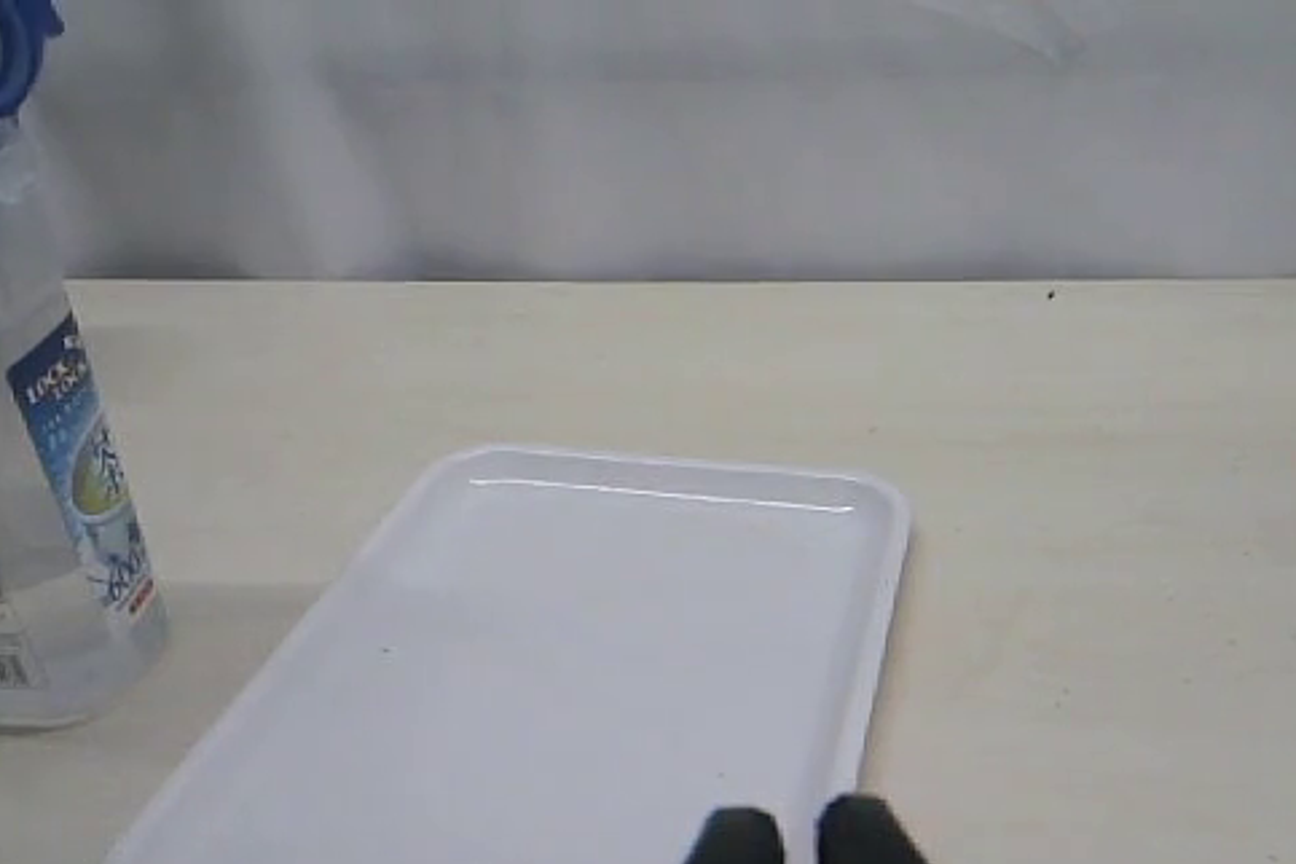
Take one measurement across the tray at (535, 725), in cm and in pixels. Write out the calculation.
Physical size ≈ 20.0 cm
Edge pixels: (250, 681), (857, 782)
Size in the image = sqrt((857 - 250)^2 + (782 - 681)^2) = 615 px
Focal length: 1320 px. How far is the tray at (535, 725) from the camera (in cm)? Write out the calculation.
Depth = focal length * physical size / size in the image = 1320 * 20.0 / 615 = 42.9 cm
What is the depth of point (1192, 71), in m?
0.64
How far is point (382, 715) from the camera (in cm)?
42.4
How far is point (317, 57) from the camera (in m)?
0.67
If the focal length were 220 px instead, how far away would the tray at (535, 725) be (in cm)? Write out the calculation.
Depth = focal length * physical size / size in the image = 220 * 20.0 / 615 = 7.2 cm
